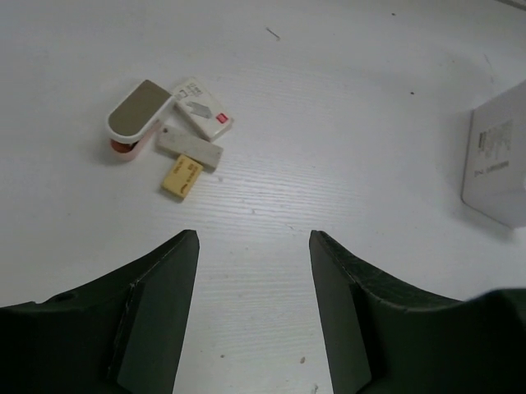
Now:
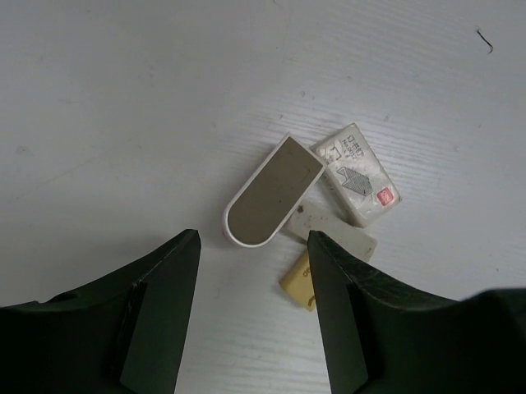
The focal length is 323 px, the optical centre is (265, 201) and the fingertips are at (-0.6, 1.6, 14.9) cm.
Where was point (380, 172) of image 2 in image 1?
[217, 104]
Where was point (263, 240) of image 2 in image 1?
[136, 132]
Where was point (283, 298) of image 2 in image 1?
[164, 196]
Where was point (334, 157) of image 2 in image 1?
[183, 95]
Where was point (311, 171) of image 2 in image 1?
[164, 97]
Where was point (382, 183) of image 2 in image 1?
[218, 110]
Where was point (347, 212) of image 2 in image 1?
[198, 132]
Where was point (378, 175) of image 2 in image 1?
[215, 106]
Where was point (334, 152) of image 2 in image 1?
[182, 93]
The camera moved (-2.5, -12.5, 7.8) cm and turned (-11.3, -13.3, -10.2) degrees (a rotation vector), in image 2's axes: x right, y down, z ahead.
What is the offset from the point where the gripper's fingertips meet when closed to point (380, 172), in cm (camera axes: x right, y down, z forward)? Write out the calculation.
Same point in image 1: (217, 104)
Lens distortion: small
Corrected for the turn = (217, 104) rotated by (11.3, 13.3, 10.2) degrees = (317, 29)
Shift in y = 29 - 172 = -143 px
Pixels from centre = 29 - 201 = -172 px
Depth = (focal length * move down - pixels from centre * move ahead) / shift = (323 * (-12.5) - (-172) * 7.8) / (-143) = (-4037.5 - (-1341.6)) / (-143) = -2695.9 / (-143) = 18.9 cm
Right of the camera = (x - centre x) * depth / focal length = (380 - 265) * 18.9 / 323 = 6.7 cm
Down from the camera = (y - centre y) * depth / focal length = (172 - 201) * 18.9 / 323 = -1.7 cm
From the fingertips = (right, down, depth) - fingertips = (6.7, -1.7, 18.9) - (-0.6, 1.6, 14.9) = (7.3, -3.3, 4.0) cm
If I closed now, would that point be between the fingertips? no
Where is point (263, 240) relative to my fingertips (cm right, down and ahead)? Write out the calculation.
Same point in image 1: (136, 132)
Lens distortion: small
Corrected for the turn = (136, 132) rotated by (11.3, 13.3, 10.2) degrees = (231, 52)
Shift in y = 52 - 240 = -188 px
Pixels from centre = 52 - 201 = -149 px
Depth = (focal length * move down - pixels from centre * move ahead) / shift = (323 * (-12.5) - (-149) * 7.8) / (-188) = (-4037.5 - (-1162.2)) / (-188) = -2875.3 / (-188) = 15.3 cm
Right of the camera = (x - centre x) * depth / focal length = (263 - 265) * 15.3 / 323 = -0.1 cm
Down from the camera = (y - centre y) * depth / focal length = (240 - 201) * 15.3 / 323 = 1.8 cm
From the fingertips = (right, down, depth) - fingertips = (-0.1, 1.8, 15.3) - (-0.6, 1.6, 14.9) = (0.5, 0.2, 0.4) cm
If I closed now, would that point be between the fingertips? yes
